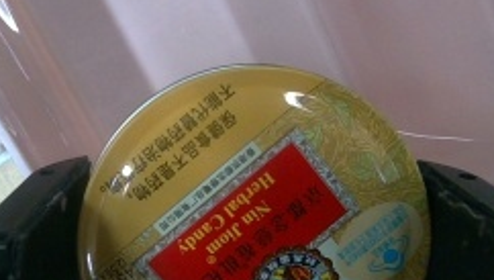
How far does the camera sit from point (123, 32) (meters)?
0.240 meters, roughly.
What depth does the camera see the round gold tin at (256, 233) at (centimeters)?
Estimated at 8.3 centimeters.
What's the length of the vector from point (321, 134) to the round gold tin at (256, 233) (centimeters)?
I get 2.2 centimeters.
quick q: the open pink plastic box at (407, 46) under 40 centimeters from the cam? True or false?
true
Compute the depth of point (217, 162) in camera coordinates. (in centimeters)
It's about 8.1 centimeters away.
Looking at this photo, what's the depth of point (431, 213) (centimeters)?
Roughly 9.2 centimeters from the viewpoint.
